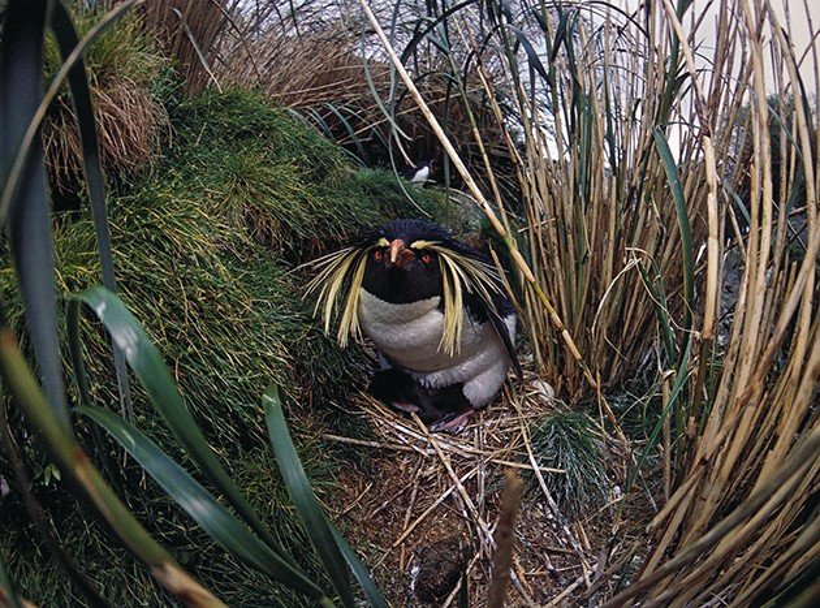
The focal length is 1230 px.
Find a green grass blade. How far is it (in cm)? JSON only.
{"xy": [165, 396], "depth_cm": 104.7}
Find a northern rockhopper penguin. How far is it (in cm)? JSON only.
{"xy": [423, 319], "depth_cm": 182.6}
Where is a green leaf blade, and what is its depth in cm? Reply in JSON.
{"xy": [197, 500], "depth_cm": 107.3}
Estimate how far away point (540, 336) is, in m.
1.93
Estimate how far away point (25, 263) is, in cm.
103.7
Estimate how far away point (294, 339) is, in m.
1.76
